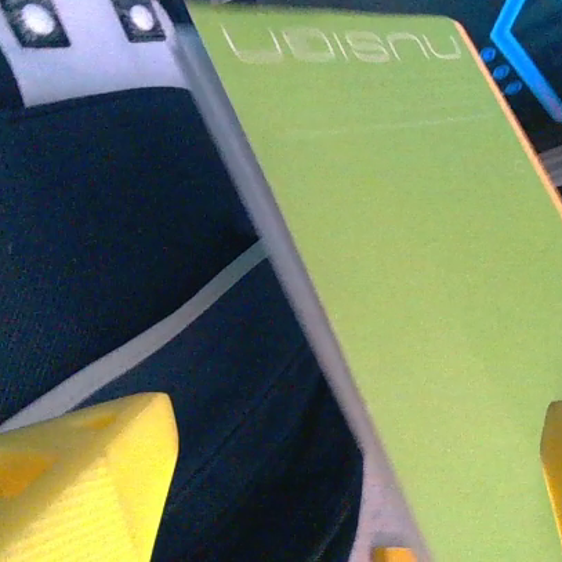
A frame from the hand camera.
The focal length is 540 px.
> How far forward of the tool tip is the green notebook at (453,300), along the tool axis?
Around 7.2 centimeters
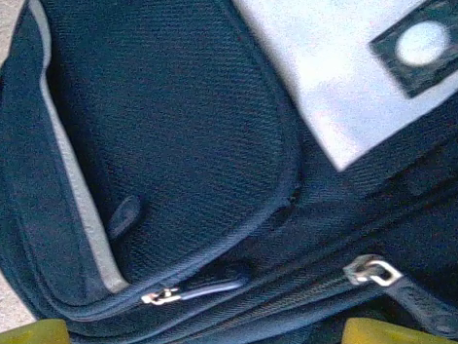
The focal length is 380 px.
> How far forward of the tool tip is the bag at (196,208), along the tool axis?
Around 7.1 centimeters
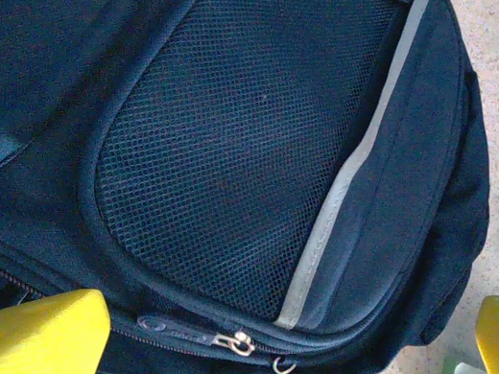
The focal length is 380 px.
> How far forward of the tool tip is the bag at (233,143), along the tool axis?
Around 7.5 centimeters
